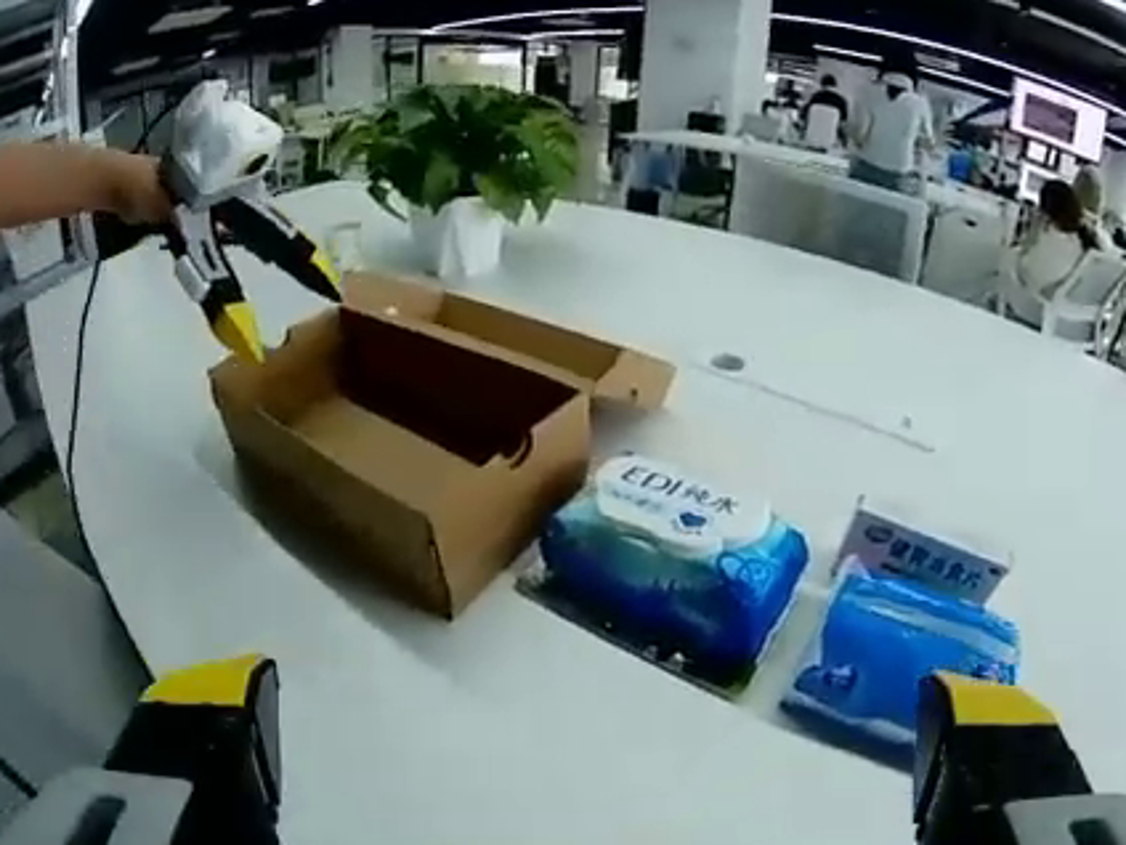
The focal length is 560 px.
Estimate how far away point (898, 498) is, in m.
0.43
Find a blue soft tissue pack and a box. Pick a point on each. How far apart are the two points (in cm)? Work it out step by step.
Blue soft tissue pack: pixel (683, 564), depth ≈ 29.3 cm
Box: pixel (418, 418), depth ≈ 48.2 cm
Offset in the image plane ≈ 22.1 cm
Depth offset = 48.2 - 29.3 = 18.9 cm
Distance = √(offset in the image plane² + depth offset²) = √(22.1² + 18.9²) = 29.1 cm
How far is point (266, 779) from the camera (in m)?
0.07
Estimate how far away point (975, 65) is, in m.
4.21
